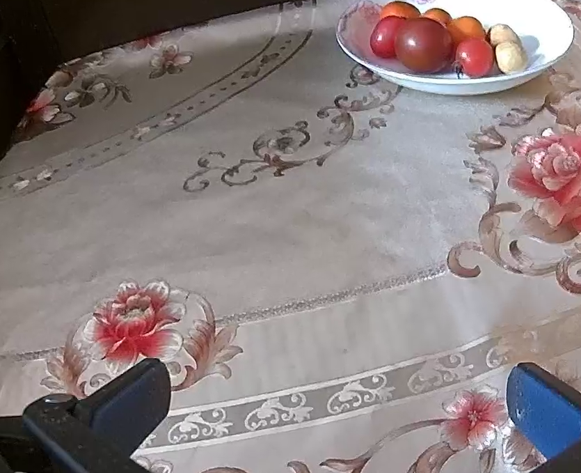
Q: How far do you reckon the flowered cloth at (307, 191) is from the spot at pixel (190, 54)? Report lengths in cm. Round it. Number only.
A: 23
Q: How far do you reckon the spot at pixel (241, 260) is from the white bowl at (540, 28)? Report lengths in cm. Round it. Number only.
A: 30
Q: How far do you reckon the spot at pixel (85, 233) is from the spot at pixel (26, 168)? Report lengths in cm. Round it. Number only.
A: 12
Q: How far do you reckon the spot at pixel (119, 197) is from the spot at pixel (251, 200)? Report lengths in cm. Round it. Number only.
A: 9
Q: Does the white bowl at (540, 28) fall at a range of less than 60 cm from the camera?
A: yes
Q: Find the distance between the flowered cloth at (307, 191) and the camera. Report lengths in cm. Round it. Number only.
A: 31
